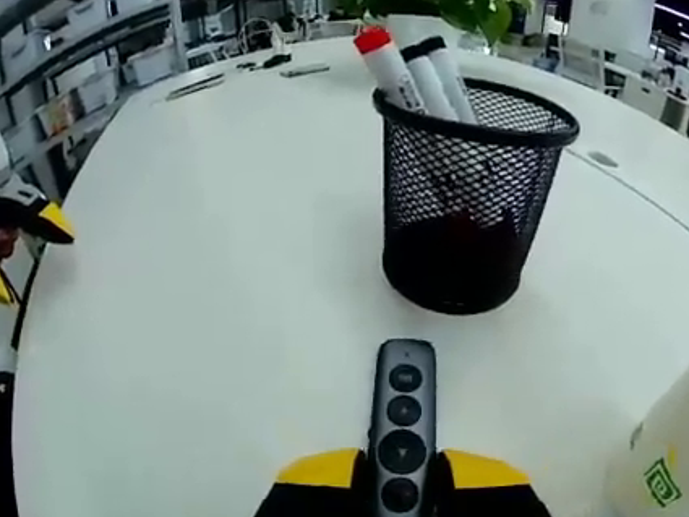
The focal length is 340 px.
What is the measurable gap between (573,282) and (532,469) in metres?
0.120

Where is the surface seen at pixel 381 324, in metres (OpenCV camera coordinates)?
(0.018, 0.033, 0.166)

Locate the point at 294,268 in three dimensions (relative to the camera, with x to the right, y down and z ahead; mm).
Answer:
(-30, 5, 202)

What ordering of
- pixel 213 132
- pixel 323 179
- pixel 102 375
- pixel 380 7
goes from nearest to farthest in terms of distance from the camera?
pixel 102 375, pixel 323 179, pixel 213 132, pixel 380 7

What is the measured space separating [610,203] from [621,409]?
21.1cm

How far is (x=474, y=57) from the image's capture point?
2.838 feet

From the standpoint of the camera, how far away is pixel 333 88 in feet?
1.758

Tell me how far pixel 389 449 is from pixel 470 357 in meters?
0.066

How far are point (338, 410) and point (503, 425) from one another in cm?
7.1

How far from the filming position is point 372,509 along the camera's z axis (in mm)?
86

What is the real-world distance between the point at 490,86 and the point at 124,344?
25.1 centimetres

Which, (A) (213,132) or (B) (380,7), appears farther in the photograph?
(B) (380,7)

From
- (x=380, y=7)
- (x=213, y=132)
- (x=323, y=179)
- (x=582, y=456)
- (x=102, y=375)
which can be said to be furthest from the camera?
(x=380, y=7)

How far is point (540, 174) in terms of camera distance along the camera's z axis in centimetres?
11.2

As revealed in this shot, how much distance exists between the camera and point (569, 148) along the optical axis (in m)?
0.328

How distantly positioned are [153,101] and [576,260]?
1.048 m

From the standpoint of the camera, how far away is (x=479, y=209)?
0.405ft

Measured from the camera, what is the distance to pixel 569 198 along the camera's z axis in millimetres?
245

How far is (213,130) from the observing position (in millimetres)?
432

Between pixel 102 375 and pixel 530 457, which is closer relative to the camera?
pixel 530 457

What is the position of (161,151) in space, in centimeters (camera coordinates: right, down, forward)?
(-25.4, -15.2, 40.6)

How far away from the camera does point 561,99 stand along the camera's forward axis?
52.4 cm

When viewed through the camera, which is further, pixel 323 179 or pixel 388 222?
pixel 323 179
